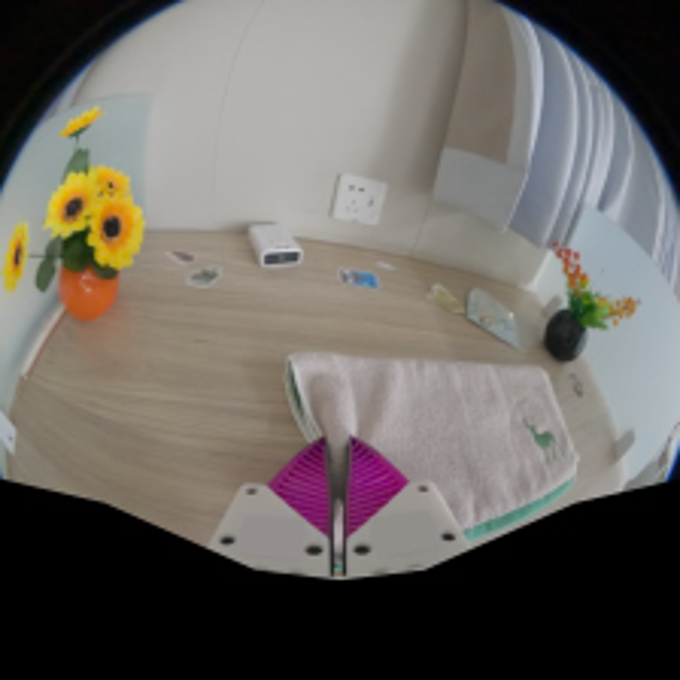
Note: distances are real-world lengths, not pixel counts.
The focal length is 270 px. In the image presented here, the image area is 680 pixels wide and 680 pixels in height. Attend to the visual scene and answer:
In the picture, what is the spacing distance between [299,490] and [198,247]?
0.435 m

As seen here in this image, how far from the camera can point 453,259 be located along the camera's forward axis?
53.3 cm

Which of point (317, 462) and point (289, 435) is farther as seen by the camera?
point (289, 435)

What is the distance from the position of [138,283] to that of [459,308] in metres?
0.512

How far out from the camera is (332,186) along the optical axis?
0.417 m

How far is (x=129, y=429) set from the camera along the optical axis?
16.2 cm

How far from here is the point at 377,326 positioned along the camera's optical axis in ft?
1.096

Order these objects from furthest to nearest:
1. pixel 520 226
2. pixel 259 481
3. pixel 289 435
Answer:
pixel 520 226 > pixel 289 435 > pixel 259 481

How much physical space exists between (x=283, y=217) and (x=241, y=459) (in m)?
0.422

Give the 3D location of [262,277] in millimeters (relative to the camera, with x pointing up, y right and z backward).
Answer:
(87, -110, -359)

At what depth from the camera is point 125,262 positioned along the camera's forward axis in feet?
0.570

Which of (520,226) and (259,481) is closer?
(259,481)

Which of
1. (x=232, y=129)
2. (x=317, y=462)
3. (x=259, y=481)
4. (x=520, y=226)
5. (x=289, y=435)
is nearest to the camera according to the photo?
(x=317, y=462)

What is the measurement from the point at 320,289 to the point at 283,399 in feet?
0.605

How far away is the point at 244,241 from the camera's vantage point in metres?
0.435

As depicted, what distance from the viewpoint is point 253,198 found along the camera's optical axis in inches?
16.53

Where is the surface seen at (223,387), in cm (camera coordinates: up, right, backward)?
(-4.4, -10.7, -22.3)

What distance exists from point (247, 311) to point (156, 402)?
0.504 feet

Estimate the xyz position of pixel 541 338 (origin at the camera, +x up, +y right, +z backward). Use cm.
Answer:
(0.1, 41.3, -42.8)

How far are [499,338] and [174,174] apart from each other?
25.82 inches

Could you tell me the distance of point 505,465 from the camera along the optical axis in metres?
0.193

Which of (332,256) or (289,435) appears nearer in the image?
(289,435)

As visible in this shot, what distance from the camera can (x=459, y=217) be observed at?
0.460m
